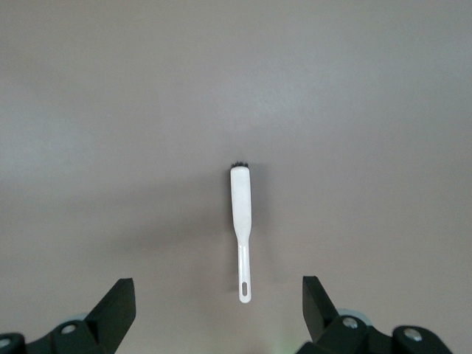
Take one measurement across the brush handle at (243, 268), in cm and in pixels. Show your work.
Actual size ~ 11.8 cm
Endpoints: (243, 245), (245, 302)
Size in pixels = sqrt((245 - 243)**2 + (302 - 245)**2) = 57 px
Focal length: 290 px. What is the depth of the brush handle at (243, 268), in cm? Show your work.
Distance = focal length * actual size / size in pixels = 290 * 11.8 / 57 = 60.0 cm
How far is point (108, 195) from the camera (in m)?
0.63
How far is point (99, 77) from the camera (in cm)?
59.2
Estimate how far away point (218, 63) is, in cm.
58.6
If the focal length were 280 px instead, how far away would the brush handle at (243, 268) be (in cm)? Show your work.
Distance = focal length * actual size / size in pixels = 280 * 11.8 / 57 = 58.0 cm
